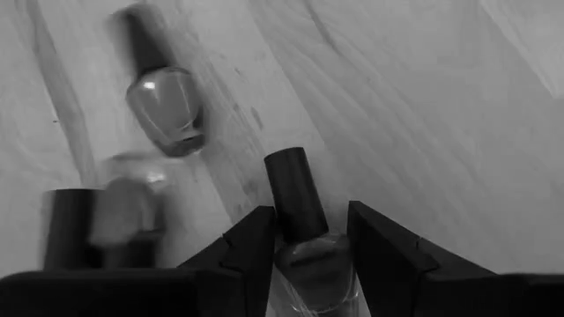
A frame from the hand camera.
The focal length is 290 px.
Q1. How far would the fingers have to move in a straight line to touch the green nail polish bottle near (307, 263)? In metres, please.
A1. 0.022m

